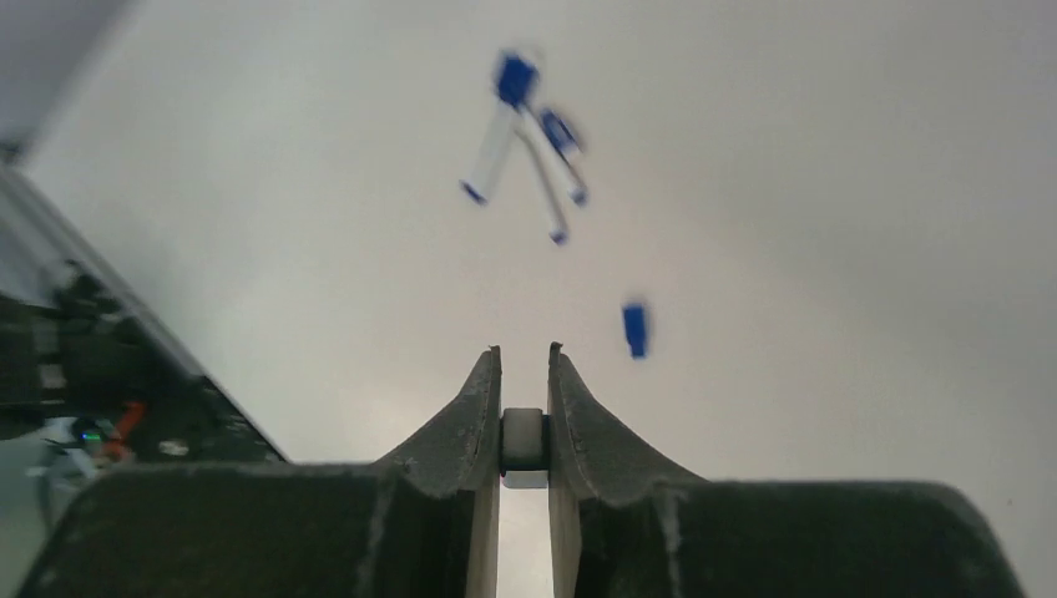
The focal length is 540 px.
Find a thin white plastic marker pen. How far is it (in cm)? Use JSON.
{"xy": [515, 74], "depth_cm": 38.8}
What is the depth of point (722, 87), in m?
0.356
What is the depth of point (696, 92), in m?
0.360
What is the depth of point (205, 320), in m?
0.432
